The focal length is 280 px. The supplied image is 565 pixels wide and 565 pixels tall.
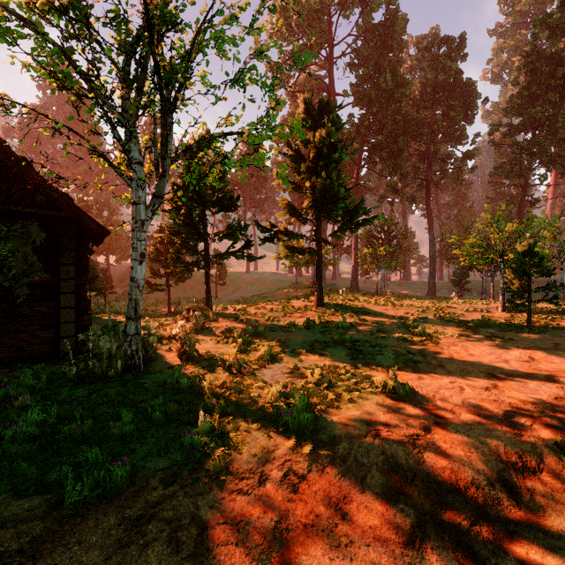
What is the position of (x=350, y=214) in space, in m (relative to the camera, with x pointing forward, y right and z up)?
(15.43, 3.69, 3.74)

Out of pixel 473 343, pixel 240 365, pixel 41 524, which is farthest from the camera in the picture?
pixel 473 343

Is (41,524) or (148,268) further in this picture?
(148,268)

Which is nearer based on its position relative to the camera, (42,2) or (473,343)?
(42,2)

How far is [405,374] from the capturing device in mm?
6801

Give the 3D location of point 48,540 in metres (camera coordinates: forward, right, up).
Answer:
(2.52, -2.09, -2.31)

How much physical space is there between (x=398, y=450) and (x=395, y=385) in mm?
1844

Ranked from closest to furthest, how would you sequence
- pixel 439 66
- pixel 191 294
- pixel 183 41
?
pixel 183 41 → pixel 439 66 → pixel 191 294

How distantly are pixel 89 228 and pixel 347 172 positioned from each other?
119ft

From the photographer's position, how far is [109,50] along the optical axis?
404cm

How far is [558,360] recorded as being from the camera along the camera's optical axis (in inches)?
303

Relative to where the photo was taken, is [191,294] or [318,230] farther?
[191,294]

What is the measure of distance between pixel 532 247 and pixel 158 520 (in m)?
14.3

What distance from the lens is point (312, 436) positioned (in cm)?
415

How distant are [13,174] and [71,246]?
222cm

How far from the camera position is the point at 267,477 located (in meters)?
3.36

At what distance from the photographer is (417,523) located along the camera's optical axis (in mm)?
3113

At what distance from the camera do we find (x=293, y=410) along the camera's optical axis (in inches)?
173

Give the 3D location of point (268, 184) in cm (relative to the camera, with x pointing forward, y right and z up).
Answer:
(6656, -322, 2319)

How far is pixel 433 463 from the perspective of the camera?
3709 millimetres

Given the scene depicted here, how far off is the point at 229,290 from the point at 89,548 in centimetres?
4023

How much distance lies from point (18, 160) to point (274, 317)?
10012mm

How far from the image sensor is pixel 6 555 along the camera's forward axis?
2381mm
